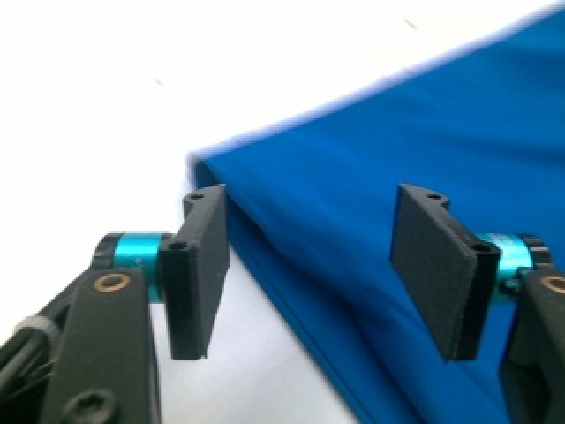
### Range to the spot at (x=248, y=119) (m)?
0.187 m

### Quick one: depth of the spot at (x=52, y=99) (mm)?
167 mm

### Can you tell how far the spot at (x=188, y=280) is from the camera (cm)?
7.7 cm

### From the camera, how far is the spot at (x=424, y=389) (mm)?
137 mm

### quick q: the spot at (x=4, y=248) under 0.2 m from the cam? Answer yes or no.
Yes

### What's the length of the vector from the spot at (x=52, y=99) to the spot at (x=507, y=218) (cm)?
22.0 cm

